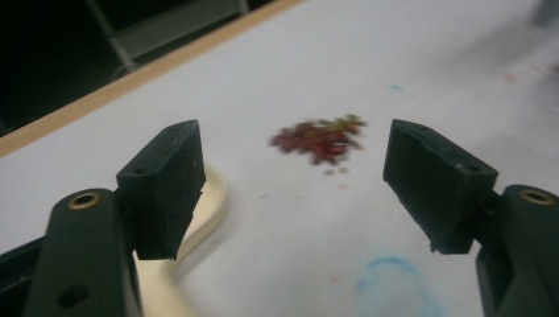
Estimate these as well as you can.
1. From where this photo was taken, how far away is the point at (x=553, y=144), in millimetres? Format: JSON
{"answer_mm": 223}
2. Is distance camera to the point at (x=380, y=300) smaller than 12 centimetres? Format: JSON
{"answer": false}
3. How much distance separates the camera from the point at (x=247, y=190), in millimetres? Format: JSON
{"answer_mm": 240}
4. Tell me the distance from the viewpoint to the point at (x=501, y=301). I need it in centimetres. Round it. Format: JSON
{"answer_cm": 6}
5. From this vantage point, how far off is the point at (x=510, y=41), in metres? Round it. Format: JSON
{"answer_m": 0.33}
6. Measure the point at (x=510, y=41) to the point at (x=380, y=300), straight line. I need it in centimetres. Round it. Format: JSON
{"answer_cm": 34}
